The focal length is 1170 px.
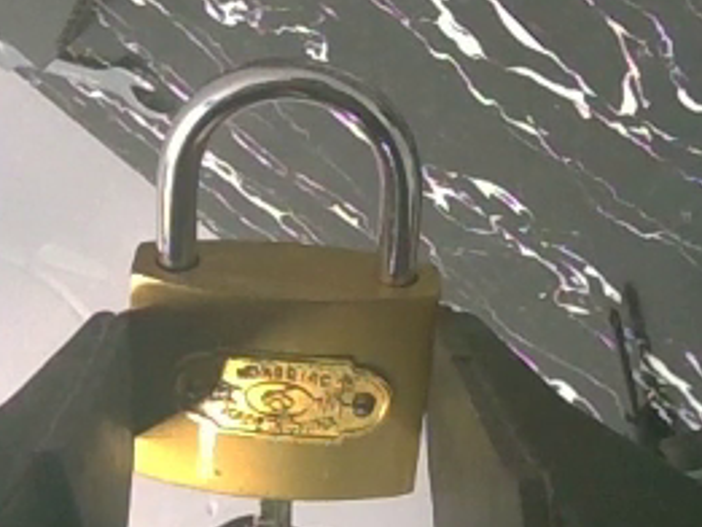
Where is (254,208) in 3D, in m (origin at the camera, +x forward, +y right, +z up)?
(0.654, -0.055, 0.032)

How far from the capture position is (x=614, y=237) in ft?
1.463

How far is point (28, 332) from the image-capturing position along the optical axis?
0.742 m

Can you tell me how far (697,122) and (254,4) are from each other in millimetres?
197

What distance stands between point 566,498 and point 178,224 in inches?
2.58

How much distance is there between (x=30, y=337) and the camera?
29.22 inches

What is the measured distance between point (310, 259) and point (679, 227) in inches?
11.69

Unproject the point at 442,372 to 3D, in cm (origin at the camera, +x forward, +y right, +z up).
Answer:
(12.4, 0.9, -1.1)

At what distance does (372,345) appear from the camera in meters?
0.139

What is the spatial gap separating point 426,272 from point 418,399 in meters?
0.015

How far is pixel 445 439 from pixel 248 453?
0.033 metres

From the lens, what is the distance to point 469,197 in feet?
1.618

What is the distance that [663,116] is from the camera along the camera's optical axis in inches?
14.65

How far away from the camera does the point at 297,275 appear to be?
0.140 metres

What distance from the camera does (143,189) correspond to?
0.777m

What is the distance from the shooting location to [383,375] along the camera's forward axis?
14.1 centimetres

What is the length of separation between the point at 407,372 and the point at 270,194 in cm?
49.0

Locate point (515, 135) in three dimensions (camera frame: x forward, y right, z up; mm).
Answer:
(434, 60, 48)
